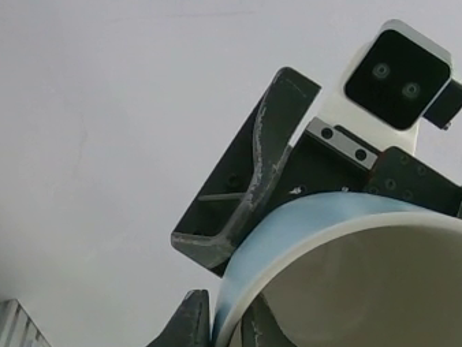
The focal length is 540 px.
Query: How far apart are the fingertips and the light blue cup near (425,314)? In meters, please. No need to be exact.
Result: 0.07
